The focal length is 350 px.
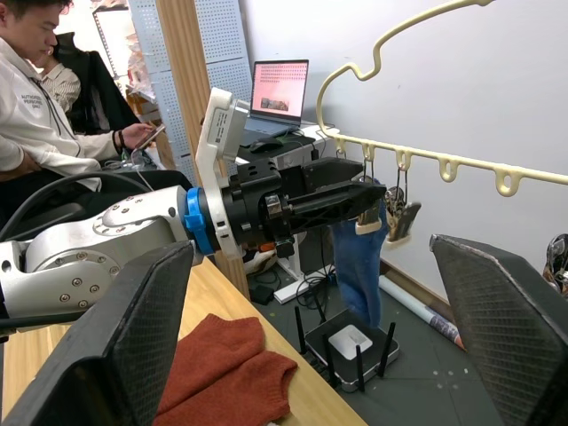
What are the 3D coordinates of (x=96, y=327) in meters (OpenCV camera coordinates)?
(-0.034, 0.021, 0.062)

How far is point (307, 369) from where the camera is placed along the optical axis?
0.38 metres

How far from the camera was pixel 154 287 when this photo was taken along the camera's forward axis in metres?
0.07

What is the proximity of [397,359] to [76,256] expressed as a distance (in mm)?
1114

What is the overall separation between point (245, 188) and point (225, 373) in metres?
0.25

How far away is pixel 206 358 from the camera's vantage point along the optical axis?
1.295 ft

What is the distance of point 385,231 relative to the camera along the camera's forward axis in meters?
0.29

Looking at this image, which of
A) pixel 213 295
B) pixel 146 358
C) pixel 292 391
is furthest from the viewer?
pixel 213 295

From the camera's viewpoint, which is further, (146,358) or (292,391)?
(292,391)

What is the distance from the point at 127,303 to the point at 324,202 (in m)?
0.19

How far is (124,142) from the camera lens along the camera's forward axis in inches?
50.07

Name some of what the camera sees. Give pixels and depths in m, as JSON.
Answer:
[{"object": "blue sock", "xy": [359, 267], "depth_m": 0.329}]

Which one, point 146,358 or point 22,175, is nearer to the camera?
point 146,358

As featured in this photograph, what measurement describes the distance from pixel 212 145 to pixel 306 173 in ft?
0.27

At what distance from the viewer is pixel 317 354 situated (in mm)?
1069

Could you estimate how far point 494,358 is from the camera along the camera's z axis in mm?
76

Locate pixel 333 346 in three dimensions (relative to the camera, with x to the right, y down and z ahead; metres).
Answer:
(0.159, 0.429, 1.095)

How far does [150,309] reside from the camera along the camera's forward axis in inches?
2.83
